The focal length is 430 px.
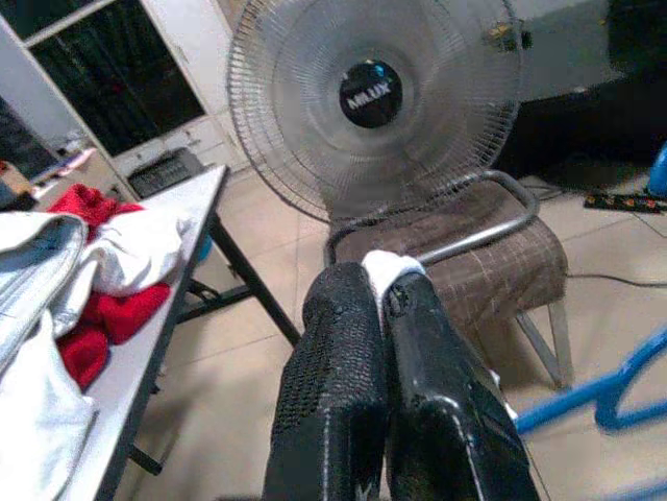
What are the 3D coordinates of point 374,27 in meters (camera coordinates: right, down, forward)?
(0.057, -0.337, 0.619)

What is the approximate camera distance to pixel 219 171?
71.6cm

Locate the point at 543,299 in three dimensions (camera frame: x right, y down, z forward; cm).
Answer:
(36.7, 7.5, 75.1)

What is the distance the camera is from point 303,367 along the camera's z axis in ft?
0.22

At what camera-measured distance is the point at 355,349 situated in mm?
65

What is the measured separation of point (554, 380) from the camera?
922mm

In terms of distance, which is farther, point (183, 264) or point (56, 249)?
point (183, 264)

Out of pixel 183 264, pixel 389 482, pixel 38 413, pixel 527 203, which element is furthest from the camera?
pixel 527 203

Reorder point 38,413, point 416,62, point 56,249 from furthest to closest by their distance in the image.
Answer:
1. point 416,62
2. point 56,249
3. point 38,413

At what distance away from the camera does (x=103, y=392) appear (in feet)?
1.20

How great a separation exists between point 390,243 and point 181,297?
489mm

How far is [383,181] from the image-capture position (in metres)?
0.74

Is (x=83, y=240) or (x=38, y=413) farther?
(x=83, y=240)

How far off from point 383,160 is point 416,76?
0.14 metres

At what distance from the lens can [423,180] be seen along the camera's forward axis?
2.593ft

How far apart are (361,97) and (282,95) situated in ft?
0.40

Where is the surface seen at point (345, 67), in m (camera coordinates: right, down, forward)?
(0.014, -0.284, 0.634)

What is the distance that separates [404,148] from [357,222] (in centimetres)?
27.9

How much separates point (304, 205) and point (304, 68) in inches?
9.14

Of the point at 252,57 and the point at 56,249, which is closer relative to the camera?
the point at 56,249

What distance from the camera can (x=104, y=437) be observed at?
32.3cm

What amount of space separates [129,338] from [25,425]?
0.12 m

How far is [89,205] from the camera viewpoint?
0.51 metres
